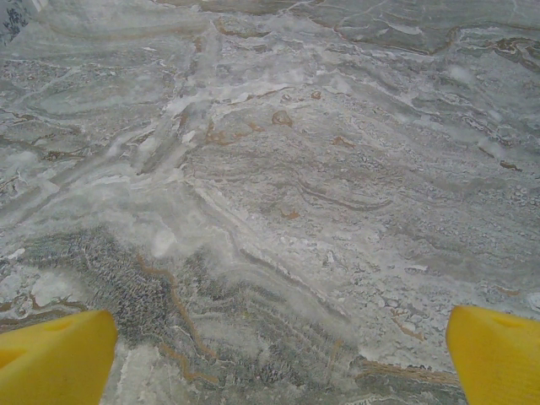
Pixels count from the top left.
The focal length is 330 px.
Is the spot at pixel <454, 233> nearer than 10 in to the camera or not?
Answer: yes
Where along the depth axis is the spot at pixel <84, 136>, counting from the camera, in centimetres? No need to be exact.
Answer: 21
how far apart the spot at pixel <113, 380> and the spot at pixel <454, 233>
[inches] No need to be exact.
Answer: 7
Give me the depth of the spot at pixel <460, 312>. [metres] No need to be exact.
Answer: 0.09
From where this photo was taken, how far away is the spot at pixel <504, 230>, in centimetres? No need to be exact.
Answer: 17
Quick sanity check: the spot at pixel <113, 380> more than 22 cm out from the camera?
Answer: no
